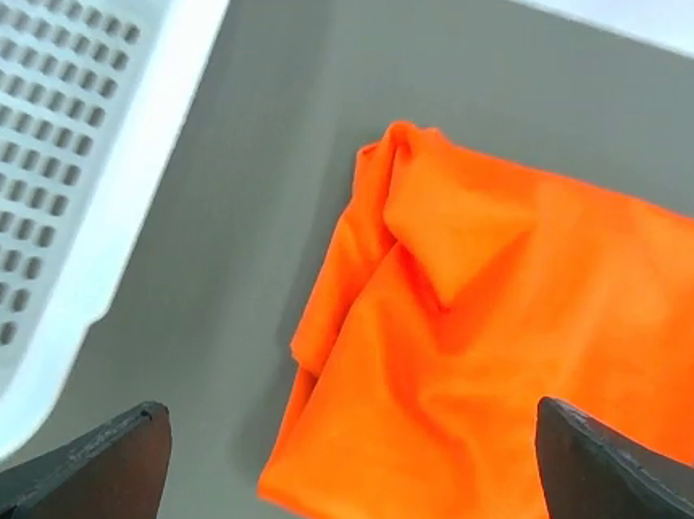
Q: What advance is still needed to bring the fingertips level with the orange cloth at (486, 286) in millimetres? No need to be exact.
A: 126 mm
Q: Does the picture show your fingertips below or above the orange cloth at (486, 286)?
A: below
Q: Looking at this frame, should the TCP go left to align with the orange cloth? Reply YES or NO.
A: NO
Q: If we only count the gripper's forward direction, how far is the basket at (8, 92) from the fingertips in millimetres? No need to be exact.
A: 197 mm
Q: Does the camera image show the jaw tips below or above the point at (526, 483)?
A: above
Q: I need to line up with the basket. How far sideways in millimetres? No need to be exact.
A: left: 164 mm
